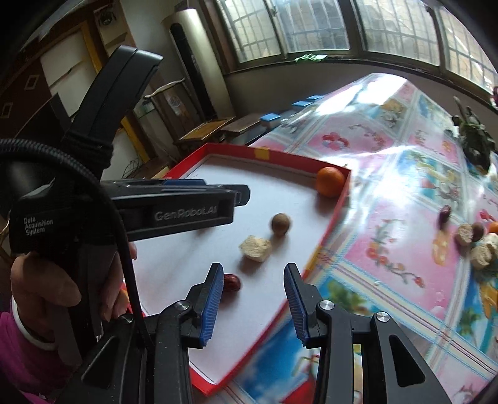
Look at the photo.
Q1. Would you need to subtract from the orange at (329,184)'s x-coordinate to reach the centre's x?
A1. Yes

Q2. For the quickest grab of the orange at (329,184), should the gripper parked at the left or right edge of the picture be used?
A2. Right

